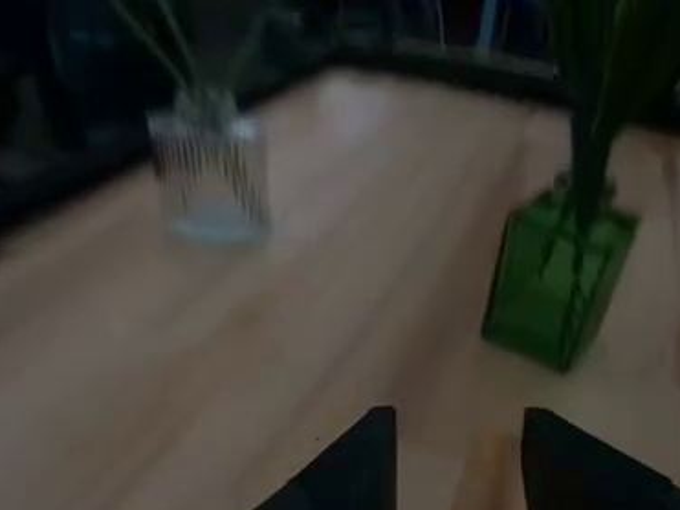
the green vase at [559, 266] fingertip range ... 0.19 metres
